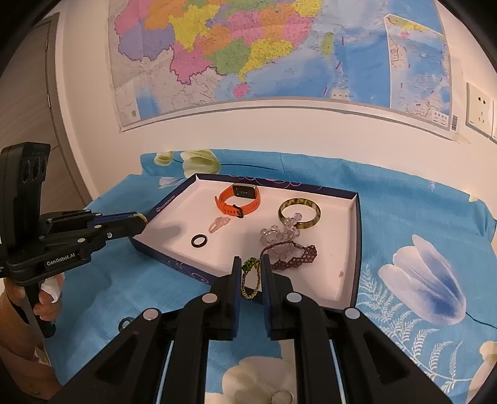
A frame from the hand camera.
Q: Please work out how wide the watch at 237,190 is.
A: about 0.068m
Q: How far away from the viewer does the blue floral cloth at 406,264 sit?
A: about 0.173m
